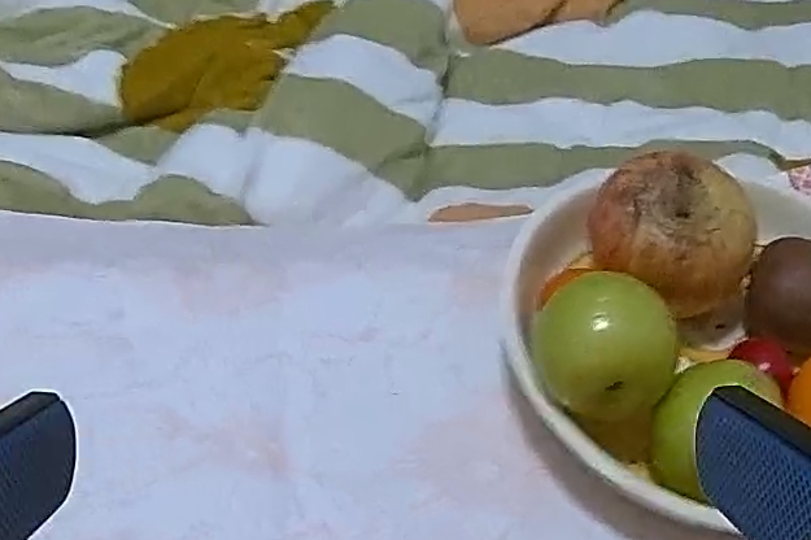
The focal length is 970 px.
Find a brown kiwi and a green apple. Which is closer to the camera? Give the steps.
Brown kiwi: pixel (807, 296), depth ~ 38.9 cm
Green apple: pixel (605, 343), depth ~ 33.2 cm
Depths: 33.2 < 38.9
Closer: green apple
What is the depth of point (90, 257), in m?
0.44
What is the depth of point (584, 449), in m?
0.33
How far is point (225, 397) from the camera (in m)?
0.38
